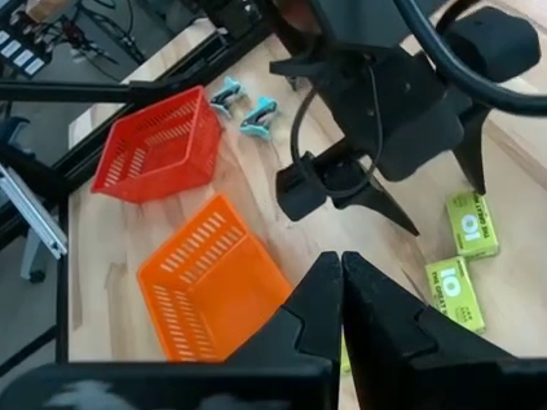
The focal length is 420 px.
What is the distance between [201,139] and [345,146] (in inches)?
9.59

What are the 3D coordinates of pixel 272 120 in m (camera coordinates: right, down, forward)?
(0.000, -0.099, 0.495)

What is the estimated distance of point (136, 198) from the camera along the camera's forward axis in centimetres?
53.4

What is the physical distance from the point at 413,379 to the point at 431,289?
25.5 cm

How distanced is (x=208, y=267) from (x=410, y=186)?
0.696 ft

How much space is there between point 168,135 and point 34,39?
140.0 centimetres

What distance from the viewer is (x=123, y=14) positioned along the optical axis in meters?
2.35

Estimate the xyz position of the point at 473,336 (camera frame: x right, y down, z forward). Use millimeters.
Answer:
(31, 20, 62)

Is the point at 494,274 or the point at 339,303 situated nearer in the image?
the point at 339,303

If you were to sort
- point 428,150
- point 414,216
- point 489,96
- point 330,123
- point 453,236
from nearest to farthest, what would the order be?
point 489,96
point 428,150
point 453,236
point 414,216
point 330,123

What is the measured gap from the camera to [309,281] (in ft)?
0.28

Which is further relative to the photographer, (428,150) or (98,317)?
(98,317)

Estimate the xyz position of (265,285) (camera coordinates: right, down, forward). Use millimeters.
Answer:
(-6, 73, 384)

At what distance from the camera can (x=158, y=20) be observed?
8.037 feet

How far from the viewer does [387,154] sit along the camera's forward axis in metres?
0.22

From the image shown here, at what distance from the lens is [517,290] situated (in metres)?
0.27

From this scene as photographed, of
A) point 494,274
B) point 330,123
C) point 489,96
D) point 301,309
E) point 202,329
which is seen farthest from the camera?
point 330,123

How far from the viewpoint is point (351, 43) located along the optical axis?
0.595 feet

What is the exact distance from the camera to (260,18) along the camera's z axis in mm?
577

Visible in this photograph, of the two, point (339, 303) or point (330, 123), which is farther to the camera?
point (330, 123)

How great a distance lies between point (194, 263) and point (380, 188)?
212 millimetres

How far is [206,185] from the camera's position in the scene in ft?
1.65

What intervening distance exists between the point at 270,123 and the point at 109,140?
21.6 cm
